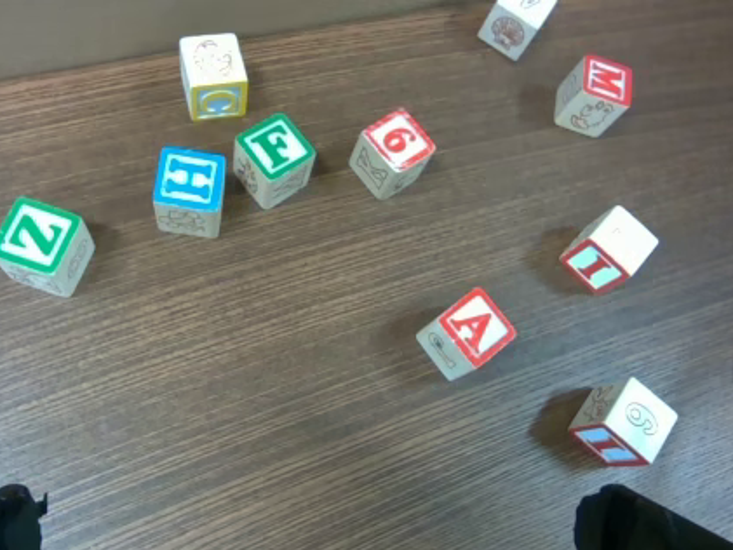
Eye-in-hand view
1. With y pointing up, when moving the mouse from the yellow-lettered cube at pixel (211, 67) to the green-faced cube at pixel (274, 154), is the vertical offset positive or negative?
negative
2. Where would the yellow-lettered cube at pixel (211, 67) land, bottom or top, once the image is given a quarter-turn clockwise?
top
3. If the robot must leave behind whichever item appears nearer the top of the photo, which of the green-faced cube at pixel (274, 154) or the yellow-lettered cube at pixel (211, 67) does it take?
the green-faced cube
